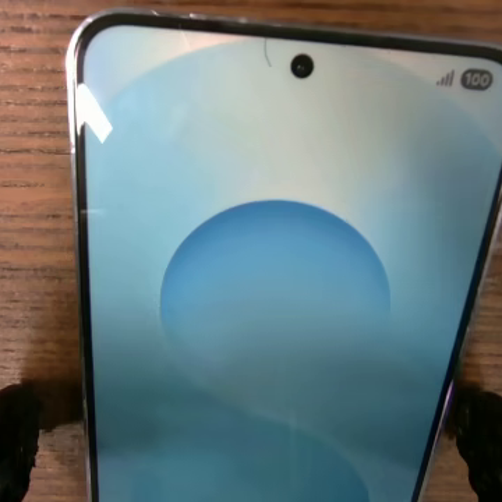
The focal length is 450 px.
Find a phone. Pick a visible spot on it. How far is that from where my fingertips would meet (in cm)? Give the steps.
Where the fingertips would meet: pixel (252, 412), depth ≈ 9.5 cm
Phone: pixel (294, 151), depth ≈ 7.5 cm
Ahead = object depth - fingertip depth = 7.5 - 9.5 = -2.0 cm
Right of the fingertips ≈ 0.7 cm
Down from the fingertips ≈ -5.0 cm
Distance = sqrt(ahead^2 + right^2 + down^2) = sqrt((-2.0)^2 + 0.7^2 + (-5.0)^2) = 5.4 cm
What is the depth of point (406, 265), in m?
0.08
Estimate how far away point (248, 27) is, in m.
0.07
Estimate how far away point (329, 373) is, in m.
0.09
